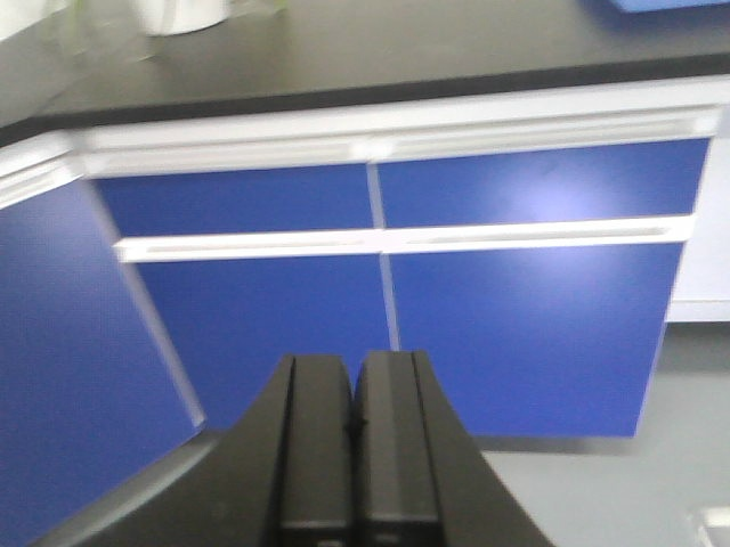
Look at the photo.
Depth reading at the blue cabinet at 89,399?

912 millimetres.

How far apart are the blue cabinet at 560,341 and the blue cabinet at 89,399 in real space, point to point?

745 millimetres.

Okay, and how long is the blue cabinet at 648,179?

372 millimetres.

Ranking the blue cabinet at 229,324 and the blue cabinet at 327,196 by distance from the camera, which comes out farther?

The blue cabinet at 229,324.

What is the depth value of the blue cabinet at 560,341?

855 millimetres.

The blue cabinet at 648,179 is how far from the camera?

678 millimetres.

